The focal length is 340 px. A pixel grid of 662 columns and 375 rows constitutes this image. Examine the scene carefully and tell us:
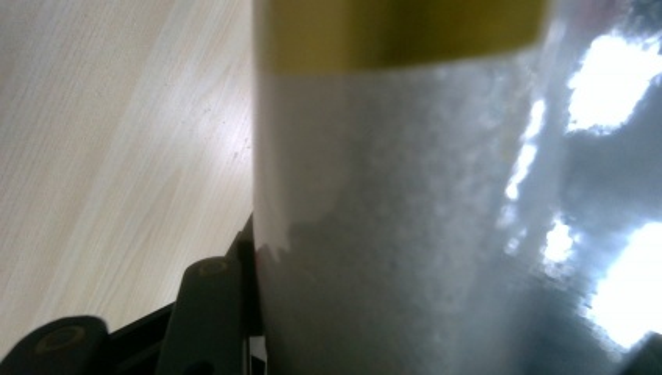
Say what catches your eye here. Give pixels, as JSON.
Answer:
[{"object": "bag", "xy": [406, 196]}]

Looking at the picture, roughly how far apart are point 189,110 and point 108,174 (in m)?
0.068

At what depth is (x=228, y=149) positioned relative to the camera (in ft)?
0.970

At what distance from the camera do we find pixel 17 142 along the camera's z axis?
0.141 meters

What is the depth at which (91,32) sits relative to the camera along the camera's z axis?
15.2cm

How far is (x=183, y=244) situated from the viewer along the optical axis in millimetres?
286

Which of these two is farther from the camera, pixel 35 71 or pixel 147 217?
pixel 147 217

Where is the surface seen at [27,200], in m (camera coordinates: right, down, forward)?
(-0.137, 0.005, 0.153)

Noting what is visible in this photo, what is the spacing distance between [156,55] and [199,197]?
0.407ft

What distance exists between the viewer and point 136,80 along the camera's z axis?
0.602 ft

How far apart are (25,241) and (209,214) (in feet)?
0.500

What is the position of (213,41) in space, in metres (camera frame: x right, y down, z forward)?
(-0.078, -0.100, 0.228)

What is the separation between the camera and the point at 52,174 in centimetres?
15.9

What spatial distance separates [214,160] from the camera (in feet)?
0.924

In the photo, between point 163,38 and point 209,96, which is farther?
point 209,96

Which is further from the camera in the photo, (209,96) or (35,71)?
(209,96)

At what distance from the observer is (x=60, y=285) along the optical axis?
186mm

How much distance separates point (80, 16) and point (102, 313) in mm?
182
